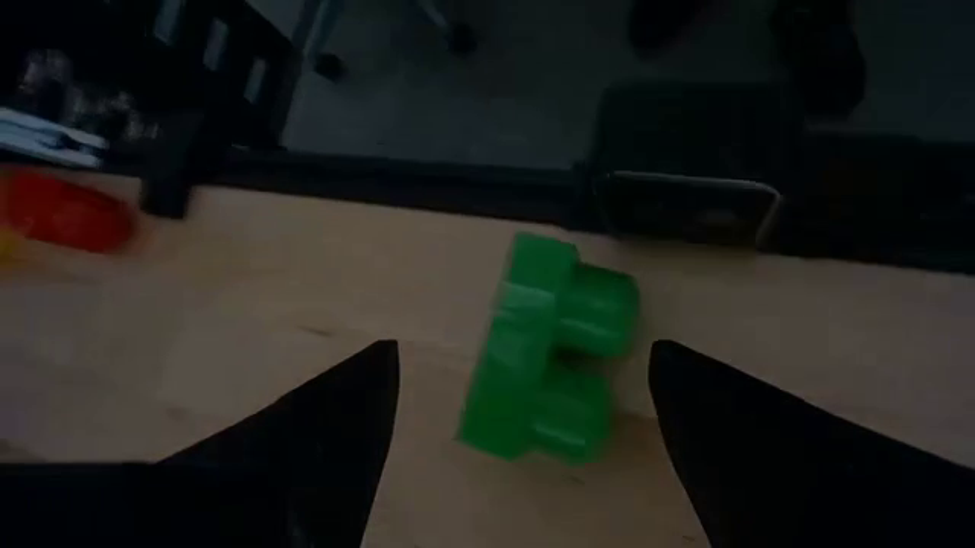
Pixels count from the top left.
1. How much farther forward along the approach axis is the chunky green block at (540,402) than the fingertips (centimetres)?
Approx. 2.3 centimetres.
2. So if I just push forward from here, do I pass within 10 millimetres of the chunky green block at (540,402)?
Nope.
